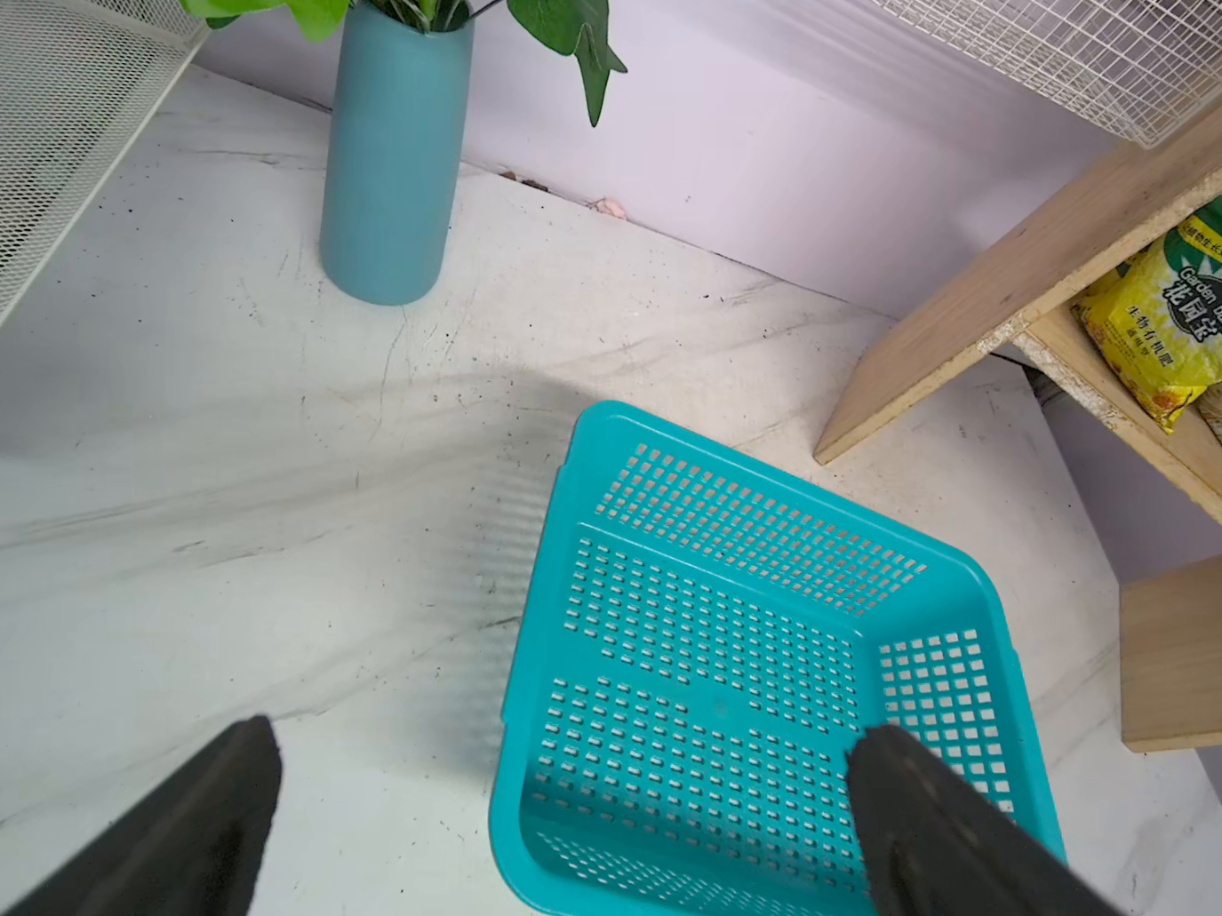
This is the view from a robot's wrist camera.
Compared with the teal basket seen at column 744, row 619, the blue pot seen at column 401, row 101 sits to the left in the photo.
The way the blue pot seen at column 401, row 101 must go, vertically in the frame, to land at the teal basket seen at column 744, row 619 is down.
